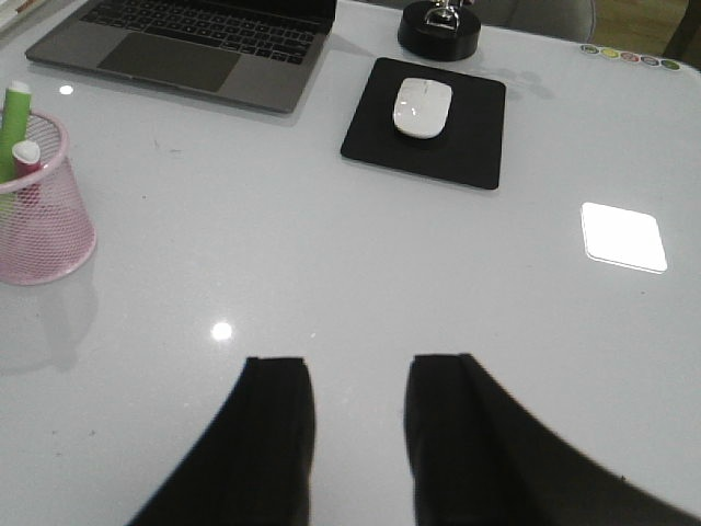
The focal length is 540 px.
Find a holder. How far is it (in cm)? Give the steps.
Location: (47, 232)
Edges: (48, 116), (48, 281)
Apparent span = 281 - 116 = 165 px
Physical span ≈ 12.2 cm
Depth = focal length × physical span / apparent span = 540 × 12.2 / 165 = 39.9 cm
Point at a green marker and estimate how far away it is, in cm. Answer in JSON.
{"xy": [18, 95], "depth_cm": 37.5}
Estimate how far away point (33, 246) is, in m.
0.391
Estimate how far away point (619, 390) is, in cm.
40.2
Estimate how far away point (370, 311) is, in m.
0.426
